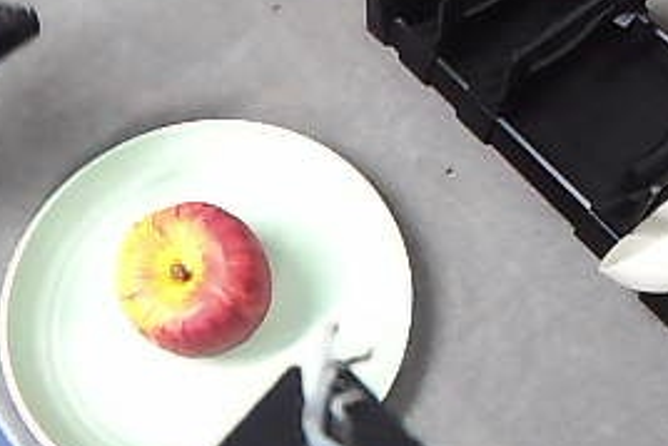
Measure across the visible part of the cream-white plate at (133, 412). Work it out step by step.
Real span ≈ 20.1 cm
Edge pixels: (8, 385), (386, 205)
Apparent span = √((386 − 8)² + (385 − 205)²) = 419 px
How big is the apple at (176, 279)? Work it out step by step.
Real span ≈ 7.0 cm
Edge pixels: (115, 279), (270, 279)
Apparent span = 270 − 115 = 155 px
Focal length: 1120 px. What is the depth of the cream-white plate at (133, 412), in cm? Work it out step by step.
Distance from the camera = focal length × real span / apparent span = 1120 × 20.1 / 419 = 53.7 cm
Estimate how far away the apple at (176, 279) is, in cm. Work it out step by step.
Distance from the camera = focal length × real span / apparent span = 1120 × 7.0 / 155 = 50.6 cm
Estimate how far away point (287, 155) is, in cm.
58.6
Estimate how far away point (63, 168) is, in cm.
60.6
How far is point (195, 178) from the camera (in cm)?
59.1
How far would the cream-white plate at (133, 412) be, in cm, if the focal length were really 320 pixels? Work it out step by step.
Distance from the camera = focal length × real span / apparent span = 320 × 20.1 / 419 = 15.4 cm
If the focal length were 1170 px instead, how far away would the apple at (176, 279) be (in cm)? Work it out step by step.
Distance from the camera = focal length × real span / apparent span = 1170 × 7.0 / 155 = 52.8 cm
